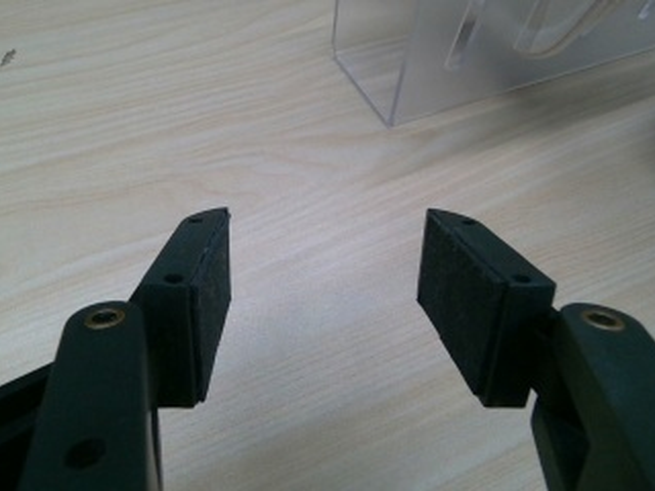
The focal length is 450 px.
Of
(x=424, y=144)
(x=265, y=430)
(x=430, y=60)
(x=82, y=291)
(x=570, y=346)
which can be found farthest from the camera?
(x=424, y=144)

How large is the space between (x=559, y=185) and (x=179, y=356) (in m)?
0.196

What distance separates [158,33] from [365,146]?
5.88 inches

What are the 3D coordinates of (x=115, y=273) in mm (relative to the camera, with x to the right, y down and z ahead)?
(-84, 11, 171)

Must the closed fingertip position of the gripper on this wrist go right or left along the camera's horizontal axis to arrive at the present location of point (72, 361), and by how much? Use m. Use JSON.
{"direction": "left", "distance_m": 0.033}

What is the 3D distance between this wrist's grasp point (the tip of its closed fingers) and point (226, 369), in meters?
0.074

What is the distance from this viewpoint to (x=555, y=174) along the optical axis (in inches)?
8.51

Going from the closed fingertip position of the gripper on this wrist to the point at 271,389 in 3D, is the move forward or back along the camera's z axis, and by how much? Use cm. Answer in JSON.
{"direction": "forward", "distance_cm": 4.4}

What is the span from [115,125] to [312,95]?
10.2 cm

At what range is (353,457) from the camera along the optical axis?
0.142 metres

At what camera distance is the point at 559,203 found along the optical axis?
207 mm

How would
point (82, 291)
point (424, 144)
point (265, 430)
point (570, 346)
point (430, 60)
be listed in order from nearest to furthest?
1. point (570, 346)
2. point (265, 430)
3. point (82, 291)
4. point (430, 60)
5. point (424, 144)

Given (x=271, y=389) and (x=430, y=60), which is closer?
(x=271, y=389)

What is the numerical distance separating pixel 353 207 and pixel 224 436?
0.347 ft

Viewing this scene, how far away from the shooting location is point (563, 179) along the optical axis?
215mm

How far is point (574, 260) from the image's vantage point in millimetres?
191

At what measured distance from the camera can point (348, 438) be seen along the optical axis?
0.145m

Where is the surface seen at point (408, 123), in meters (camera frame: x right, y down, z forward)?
(0.040, -0.062, 0.228)

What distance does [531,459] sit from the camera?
14.6cm

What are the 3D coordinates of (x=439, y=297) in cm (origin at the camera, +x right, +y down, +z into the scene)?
(2.5, 1.2, 10.3)

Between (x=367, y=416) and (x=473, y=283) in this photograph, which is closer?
(x=473, y=283)

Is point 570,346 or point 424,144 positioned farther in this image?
point 424,144

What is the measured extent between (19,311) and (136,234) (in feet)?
0.169

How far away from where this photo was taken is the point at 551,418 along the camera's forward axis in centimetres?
7.5

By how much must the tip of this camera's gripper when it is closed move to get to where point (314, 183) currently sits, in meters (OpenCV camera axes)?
(-0.004, -0.024, 0.095)

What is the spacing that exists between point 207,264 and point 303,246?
10.0 cm

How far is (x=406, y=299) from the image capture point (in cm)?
17.5
